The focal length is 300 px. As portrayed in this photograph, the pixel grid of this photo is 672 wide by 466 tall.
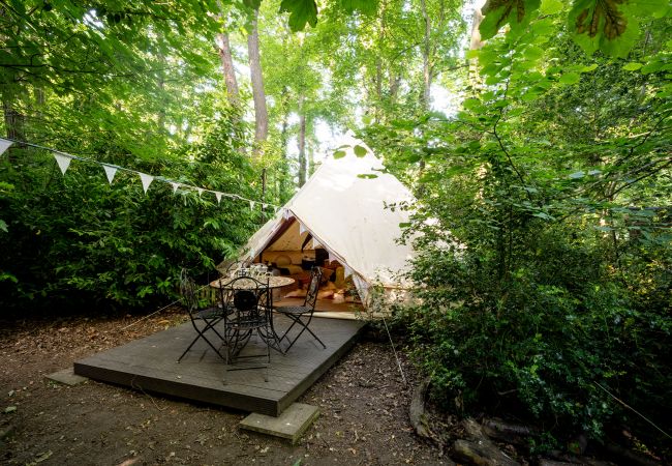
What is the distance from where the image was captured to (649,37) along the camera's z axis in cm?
456

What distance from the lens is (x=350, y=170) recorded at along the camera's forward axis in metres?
6.22

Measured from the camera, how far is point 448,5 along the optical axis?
9156 mm

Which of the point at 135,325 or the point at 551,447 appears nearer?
the point at 551,447

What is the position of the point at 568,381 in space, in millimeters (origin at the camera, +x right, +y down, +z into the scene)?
(1735, 1109, 2275)

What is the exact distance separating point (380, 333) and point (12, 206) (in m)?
5.86

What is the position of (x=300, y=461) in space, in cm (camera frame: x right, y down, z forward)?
(-26, 164, 219)

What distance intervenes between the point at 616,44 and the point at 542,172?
1955 mm

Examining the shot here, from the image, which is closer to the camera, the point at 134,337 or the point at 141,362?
the point at 141,362

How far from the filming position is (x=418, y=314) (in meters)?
3.76

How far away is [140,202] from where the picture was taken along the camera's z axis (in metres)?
5.09

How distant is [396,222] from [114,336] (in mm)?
4698

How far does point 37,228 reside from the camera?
481cm

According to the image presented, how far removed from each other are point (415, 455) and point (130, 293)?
494 centimetres

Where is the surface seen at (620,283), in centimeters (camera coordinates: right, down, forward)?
(260, 46, 278)

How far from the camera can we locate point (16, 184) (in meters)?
4.71

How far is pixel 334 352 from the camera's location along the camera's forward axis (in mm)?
3596

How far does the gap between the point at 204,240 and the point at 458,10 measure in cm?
1071

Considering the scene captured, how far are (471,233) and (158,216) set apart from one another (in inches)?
190

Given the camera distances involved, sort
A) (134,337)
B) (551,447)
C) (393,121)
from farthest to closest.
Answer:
(134,337) > (551,447) > (393,121)

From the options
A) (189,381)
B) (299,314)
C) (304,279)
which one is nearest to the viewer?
(189,381)

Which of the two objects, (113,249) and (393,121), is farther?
(113,249)

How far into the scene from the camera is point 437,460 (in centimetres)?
225
